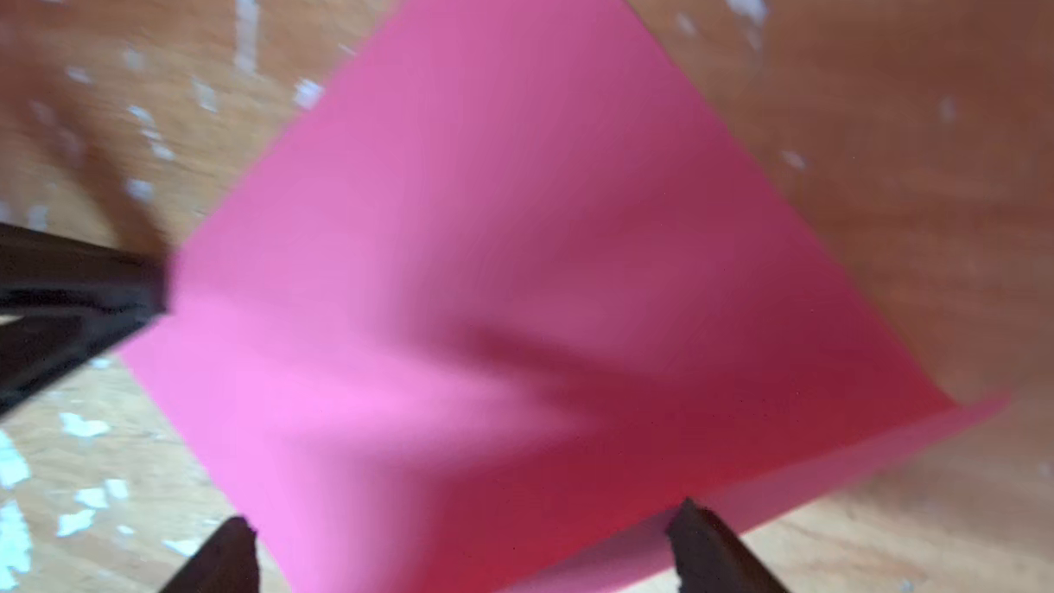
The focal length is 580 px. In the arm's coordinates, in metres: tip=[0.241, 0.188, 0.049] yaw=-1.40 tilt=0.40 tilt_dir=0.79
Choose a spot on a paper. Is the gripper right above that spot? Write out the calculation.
Paper: at (517, 325)
Spot straight below the gripper: (510, 435)
Error right in the image ≈ 0.001 m
Error up in the image ≈ 0.023 m
Image right, in the arm's axes = (cos(yaw), sin(yaw)) = (cos(-1.40), sin(-1.40)) = (0.170, -0.985)
Image up, in the arm's axes = (-sin(yaw), cos(yaw)) = (0.985, 0.170)
Move = error right × image right + error up × image up = 0.001 × (0.170, -0.985) + 0.023 × (0.985, 0.170) = (0.023, 0.003) m
Goal = tip + move = (0.241, 0.188) + (0.023, 0.003) = (0.264, 0.191) m
Distance to move = √(0.023² + 0.003²) = 0.023 m
Lined up (within 0.02 m)? 0.023 ≥ 0.02, so no
